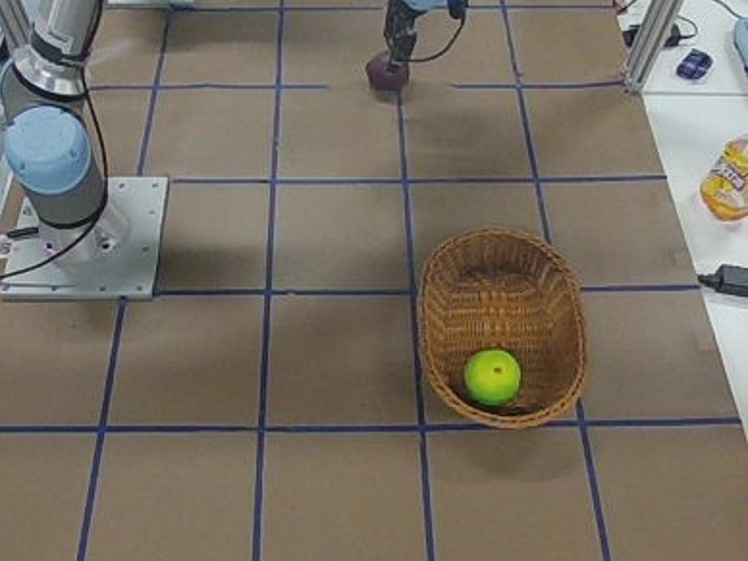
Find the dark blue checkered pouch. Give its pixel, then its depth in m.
(694, 64), 1.527 m
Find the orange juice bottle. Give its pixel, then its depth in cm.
(743, 172), 126.1 cm
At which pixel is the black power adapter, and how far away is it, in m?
(727, 278), 1.260 m
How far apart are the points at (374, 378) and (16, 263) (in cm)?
63.4
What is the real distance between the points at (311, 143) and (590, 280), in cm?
56.6
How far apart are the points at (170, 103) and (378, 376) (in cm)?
71.1
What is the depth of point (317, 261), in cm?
121.4
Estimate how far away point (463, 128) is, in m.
1.377
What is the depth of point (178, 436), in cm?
105.7
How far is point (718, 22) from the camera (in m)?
1.626
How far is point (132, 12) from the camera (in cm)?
152.9
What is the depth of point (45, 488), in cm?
102.0
